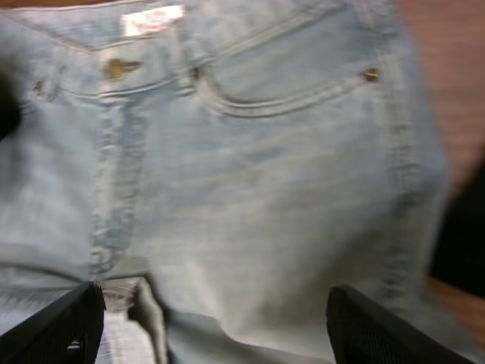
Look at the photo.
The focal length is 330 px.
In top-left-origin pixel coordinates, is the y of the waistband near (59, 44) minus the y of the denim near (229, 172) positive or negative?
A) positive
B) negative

B) negative

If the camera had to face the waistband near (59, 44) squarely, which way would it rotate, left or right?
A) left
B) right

A) left

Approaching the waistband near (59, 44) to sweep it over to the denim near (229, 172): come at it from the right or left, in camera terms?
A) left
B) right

A) left

